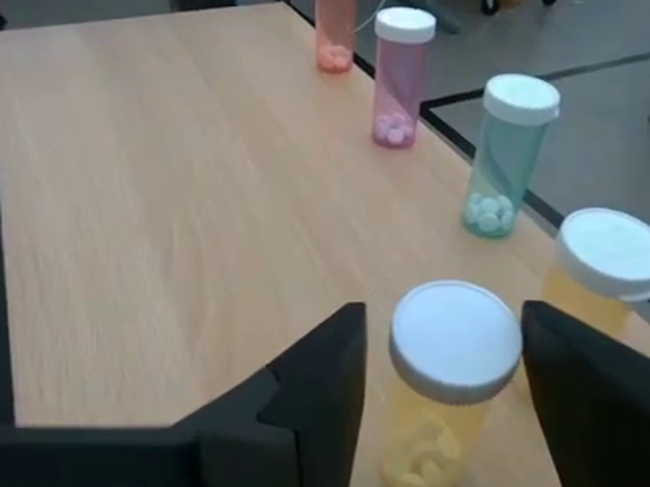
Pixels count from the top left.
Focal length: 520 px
est. distance the shelf at (168, 216) to the yellow bottle at (438, 398)	15.5cm
pixel (162, 355) distance from lens	17.2cm
the shelf at (168, 216) depth (from camera)	22.2cm
depth at the yellow bottle at (438, 398)	9.9cm
depth of pixel (567, 8)	335.4cm
farther one between pixel (382, 112) and pixel (387, 475)	pixel (382, 112)
viewer distance to pixel (638, 273)	11.3cm
